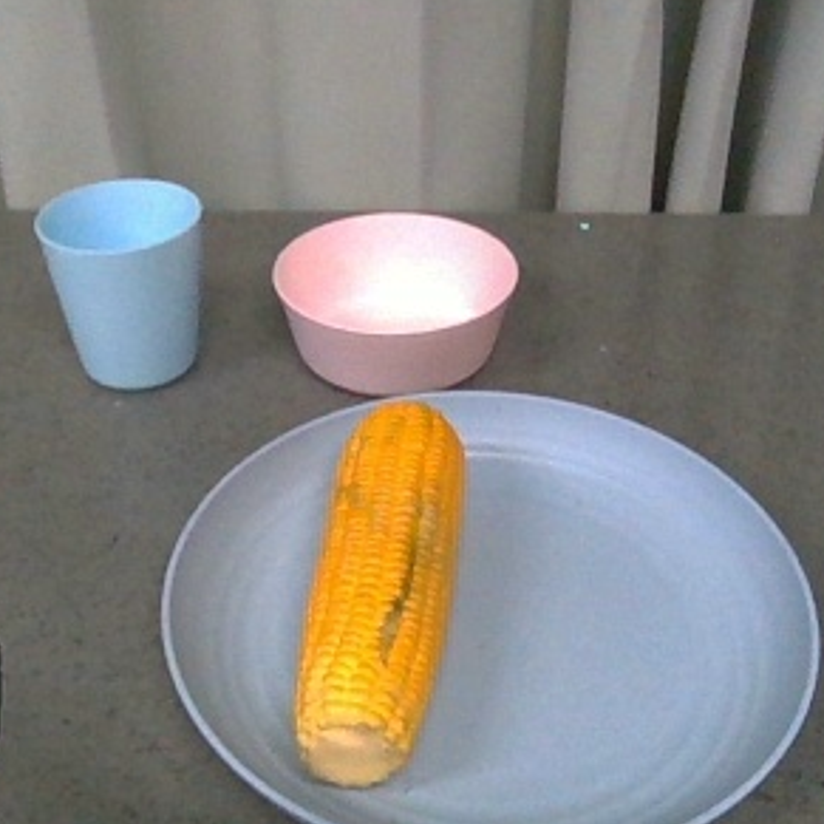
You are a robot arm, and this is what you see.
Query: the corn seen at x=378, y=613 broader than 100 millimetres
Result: no
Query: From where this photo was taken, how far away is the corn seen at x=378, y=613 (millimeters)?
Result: 359 millimetres
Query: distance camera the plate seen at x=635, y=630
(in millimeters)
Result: 410 millimetres
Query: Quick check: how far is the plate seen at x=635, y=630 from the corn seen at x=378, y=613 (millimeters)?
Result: 108 millimetres
